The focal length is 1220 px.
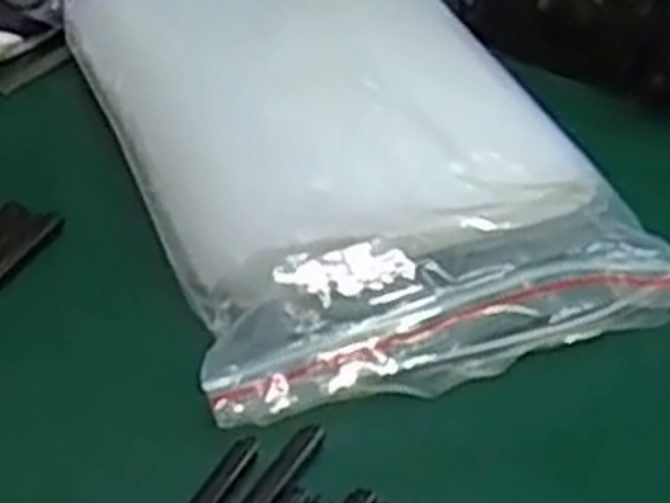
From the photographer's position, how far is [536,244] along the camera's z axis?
379mm

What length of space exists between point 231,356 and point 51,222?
103 mm

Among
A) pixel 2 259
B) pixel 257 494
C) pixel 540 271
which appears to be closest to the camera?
pixel 257 494

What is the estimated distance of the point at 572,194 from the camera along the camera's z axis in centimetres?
40.2

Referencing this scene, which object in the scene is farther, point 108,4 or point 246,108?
point 108,4

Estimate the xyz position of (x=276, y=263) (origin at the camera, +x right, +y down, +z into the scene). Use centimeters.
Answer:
(-1.7, 0.4, 36.1)

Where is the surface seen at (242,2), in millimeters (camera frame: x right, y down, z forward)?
(-36, -96, 476)

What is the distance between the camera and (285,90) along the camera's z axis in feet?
1.41

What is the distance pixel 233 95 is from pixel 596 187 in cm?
12.7

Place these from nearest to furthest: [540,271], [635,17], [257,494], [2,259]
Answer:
[257,494] → [540,271] → [2,259] → [635,17]

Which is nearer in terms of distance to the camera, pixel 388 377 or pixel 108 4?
pixel 388 377

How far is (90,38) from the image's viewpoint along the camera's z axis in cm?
47.3

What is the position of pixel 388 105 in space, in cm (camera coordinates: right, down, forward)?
(1.8, -5.0, 42.5)

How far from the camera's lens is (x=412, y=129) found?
16.29 inches

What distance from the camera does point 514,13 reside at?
479 mm

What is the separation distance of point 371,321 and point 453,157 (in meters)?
0.07

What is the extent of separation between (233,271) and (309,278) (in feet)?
0.09

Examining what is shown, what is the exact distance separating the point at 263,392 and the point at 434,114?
4.98 inches

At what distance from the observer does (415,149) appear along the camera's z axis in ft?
1.33

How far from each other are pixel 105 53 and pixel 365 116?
112mm

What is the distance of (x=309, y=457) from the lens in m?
0.35

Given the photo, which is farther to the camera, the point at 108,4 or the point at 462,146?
the point at 108,4

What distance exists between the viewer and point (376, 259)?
36.1 cm
